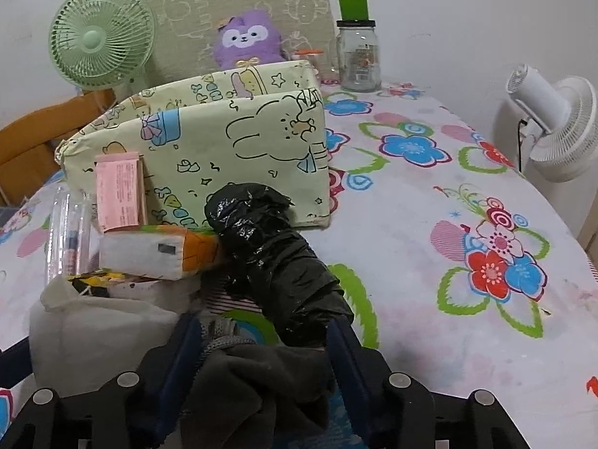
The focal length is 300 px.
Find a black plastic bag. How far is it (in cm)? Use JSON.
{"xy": [274, 265], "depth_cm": 15.6}
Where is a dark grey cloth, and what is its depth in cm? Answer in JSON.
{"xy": [250, 394], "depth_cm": 9.9}
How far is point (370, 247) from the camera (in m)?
0.191
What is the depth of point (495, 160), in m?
0.253
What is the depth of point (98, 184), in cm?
18.3
